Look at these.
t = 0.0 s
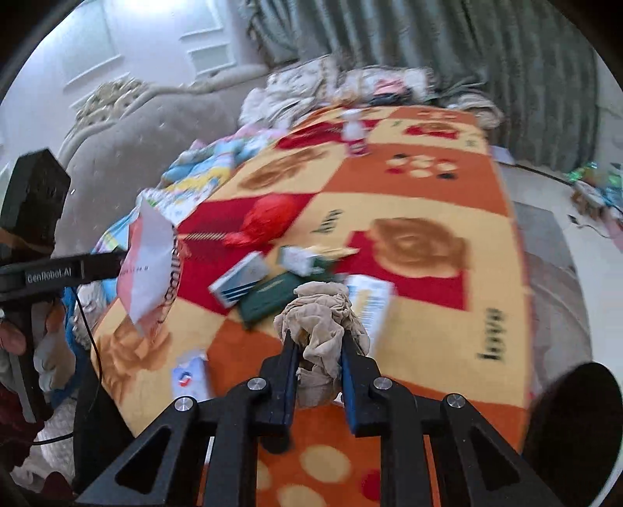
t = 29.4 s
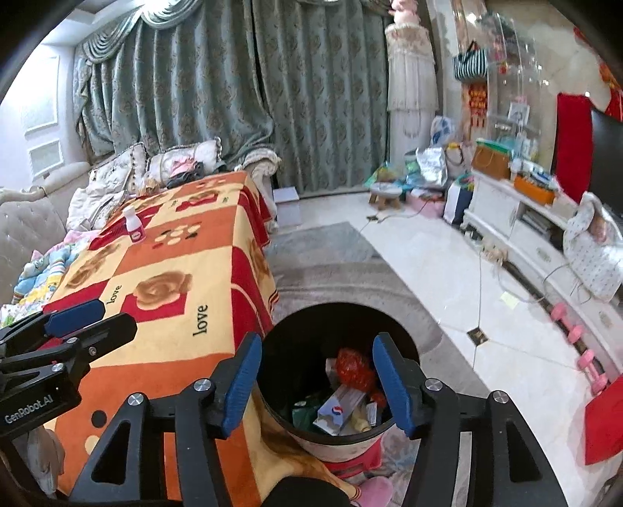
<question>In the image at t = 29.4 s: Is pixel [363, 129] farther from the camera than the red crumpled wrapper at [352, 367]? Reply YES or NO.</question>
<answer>YES</answer>
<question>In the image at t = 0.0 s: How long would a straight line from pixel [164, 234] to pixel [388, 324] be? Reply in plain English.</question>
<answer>Roughly 206 mm in a straight line.</answer>
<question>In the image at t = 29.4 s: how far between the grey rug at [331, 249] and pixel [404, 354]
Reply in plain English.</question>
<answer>It's about 1104 mm.</answer>
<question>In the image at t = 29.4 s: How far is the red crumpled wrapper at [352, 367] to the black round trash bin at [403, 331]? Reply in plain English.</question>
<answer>That's roughly 110 mm.</answer>
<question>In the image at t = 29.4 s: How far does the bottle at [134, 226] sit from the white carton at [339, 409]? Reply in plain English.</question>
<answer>Approximately 686 mm.</answer>
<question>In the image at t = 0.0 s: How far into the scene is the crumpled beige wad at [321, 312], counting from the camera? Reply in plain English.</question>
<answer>Depth: 106 mm.</answer>
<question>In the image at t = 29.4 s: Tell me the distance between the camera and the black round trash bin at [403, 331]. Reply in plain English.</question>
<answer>Its depth is about 300 mm.</answer>
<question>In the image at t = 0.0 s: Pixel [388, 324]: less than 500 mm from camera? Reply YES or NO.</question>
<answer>YES</answer>
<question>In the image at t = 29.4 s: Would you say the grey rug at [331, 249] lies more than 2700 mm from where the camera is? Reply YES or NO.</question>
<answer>NO</answer>
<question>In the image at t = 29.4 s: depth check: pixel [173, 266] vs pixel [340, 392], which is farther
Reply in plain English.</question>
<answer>Pixel [173, 266] is the farther one.</answer>
